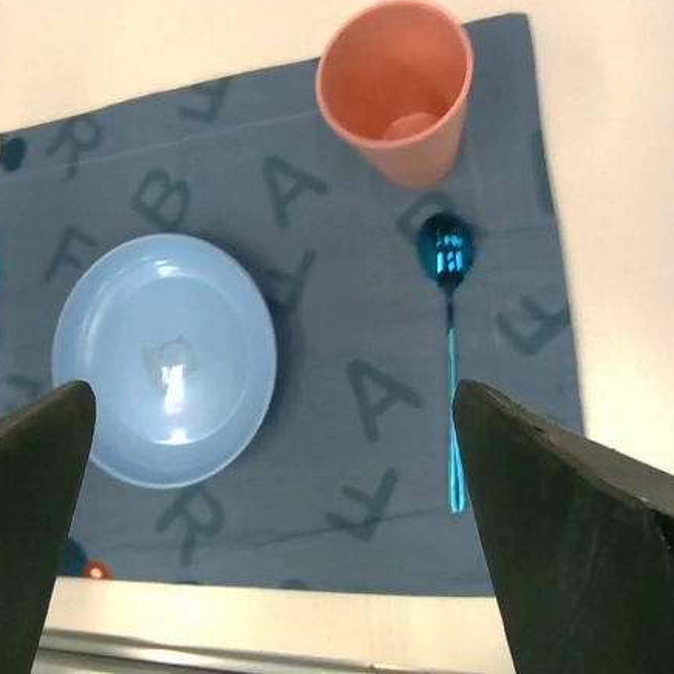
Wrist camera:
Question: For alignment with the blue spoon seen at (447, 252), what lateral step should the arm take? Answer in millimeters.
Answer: 113mm right, roughly.

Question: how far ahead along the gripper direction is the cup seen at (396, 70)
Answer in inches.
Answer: Around 11.3in to go.

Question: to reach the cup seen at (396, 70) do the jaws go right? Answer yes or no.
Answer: Yes

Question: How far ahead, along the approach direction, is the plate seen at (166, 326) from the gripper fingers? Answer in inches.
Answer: Roughly 9.1in.

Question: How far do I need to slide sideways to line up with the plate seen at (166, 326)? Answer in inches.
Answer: 3.8in left, approximately.

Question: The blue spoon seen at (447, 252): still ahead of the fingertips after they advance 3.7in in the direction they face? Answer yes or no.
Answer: Yes

